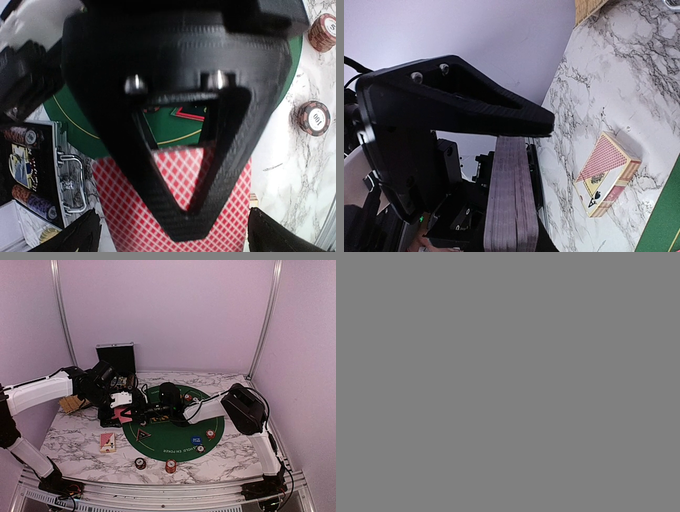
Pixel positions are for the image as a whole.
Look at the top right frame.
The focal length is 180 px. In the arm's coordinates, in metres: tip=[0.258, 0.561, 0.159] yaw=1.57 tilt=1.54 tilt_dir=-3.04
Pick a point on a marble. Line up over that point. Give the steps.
Marble: at (622, 79)
Going straight down, the gripper lands at: (509, 216)
Gap right in the image ≈ 0.081 m
Gap up in the image ≈ 0.156 m
Image right, in the arm's axes = (cos(yaw), sin(yaw)) = (cos(1.57), sin(1.57)) = (0.001, 1.000)
Image up, in the arm's axes = (-sin(yaw), cos(yaw)) = (-1.000, 0.001)
Move = gap right × image right + gap up × image up = 0.081 × (0.001, 1.000) + 0.156 × (-1.000, 0.001) = (-0.156, 0.081) m
Target = tip + move = (0.258, 0.561) + (-0.156, 0.081) = (0.102, 0.642) m
Length of the move = √((-0.156)² + 0.081²) = 0.176 m
Lined up before the move (within 0.02 m)? 0.176 ≥ 0.02, so no
